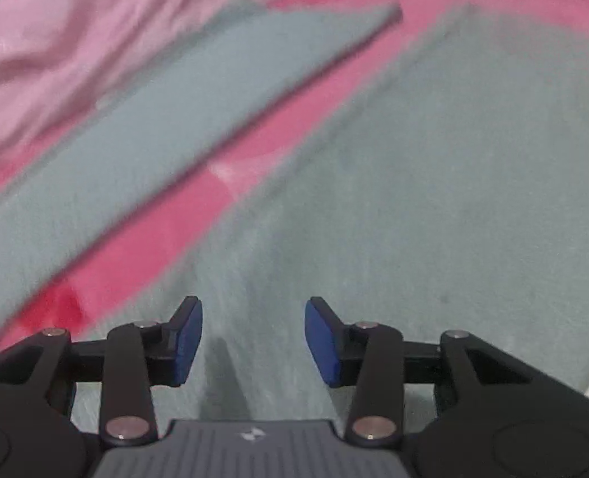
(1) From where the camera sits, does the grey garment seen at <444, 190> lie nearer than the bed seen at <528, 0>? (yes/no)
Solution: Yes
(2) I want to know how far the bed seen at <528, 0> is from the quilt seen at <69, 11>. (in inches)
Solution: About 22.3 inches.
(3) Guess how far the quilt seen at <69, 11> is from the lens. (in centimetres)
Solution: Close to 43.9 centimetres.
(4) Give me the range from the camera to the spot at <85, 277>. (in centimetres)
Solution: The spot at <85, 277> sits about 24.4 centimetres away.
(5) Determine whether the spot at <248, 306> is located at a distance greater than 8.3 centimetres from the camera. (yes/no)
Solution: Yes
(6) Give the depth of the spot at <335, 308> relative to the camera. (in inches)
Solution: Approximately 7.1 inches.
